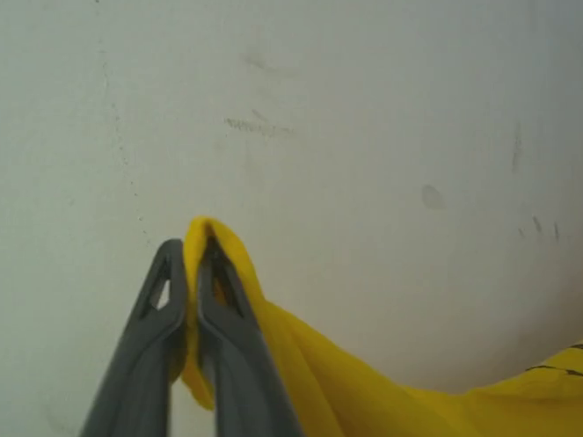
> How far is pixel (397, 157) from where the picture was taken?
about 22.3 centimeters
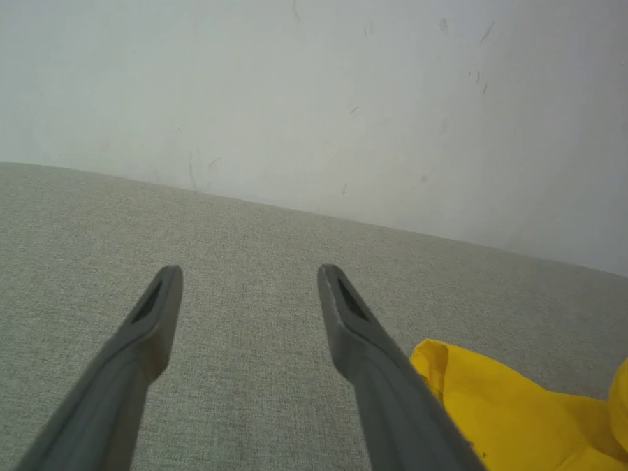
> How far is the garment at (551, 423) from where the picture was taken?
about 23.5 centimeters
